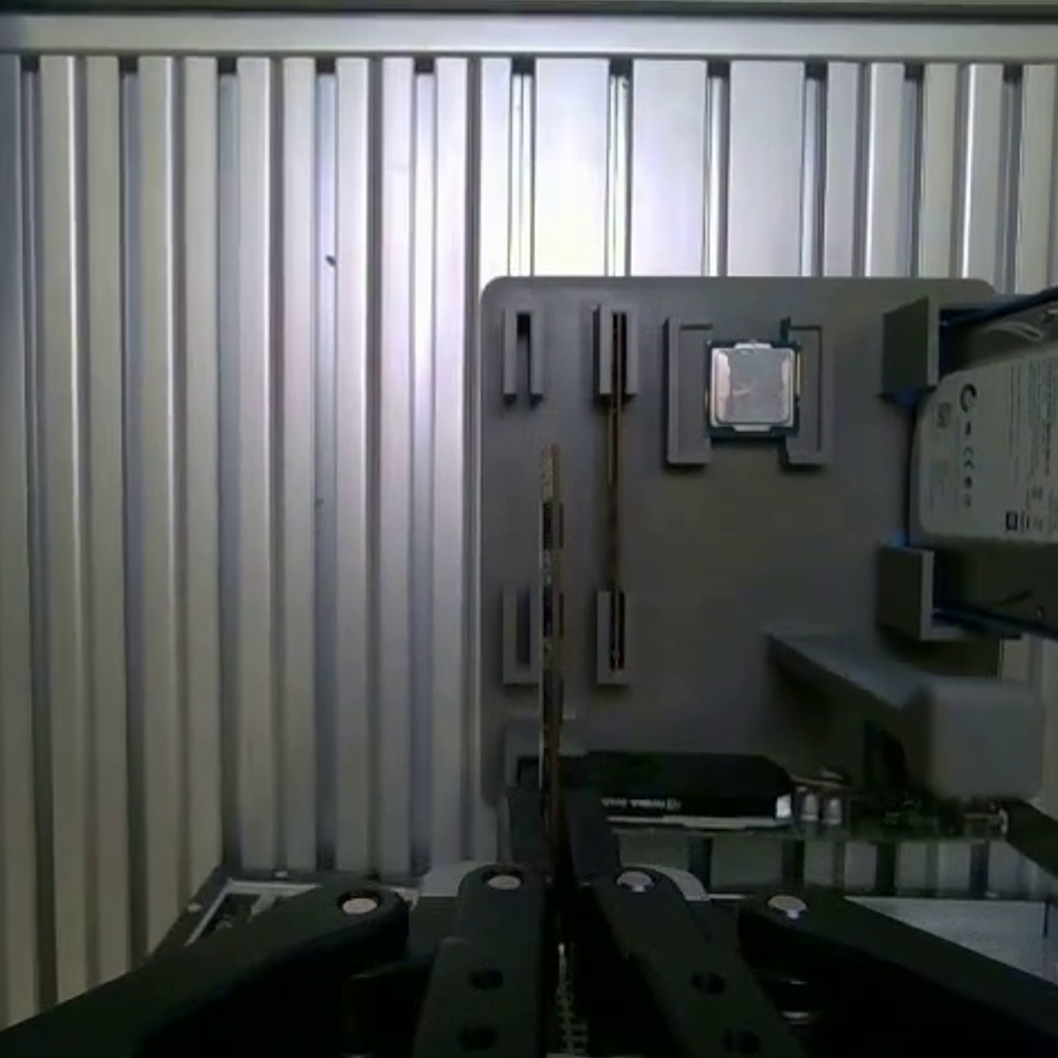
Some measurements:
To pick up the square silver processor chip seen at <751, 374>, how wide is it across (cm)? Around 3.4 centimetres, I'd say.
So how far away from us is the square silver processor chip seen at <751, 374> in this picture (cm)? It's about 33.9 centimetres away.
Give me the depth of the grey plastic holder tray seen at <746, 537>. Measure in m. 0.355 metres.
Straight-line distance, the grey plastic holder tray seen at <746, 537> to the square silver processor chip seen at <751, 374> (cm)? 6.5 centimetres or so.
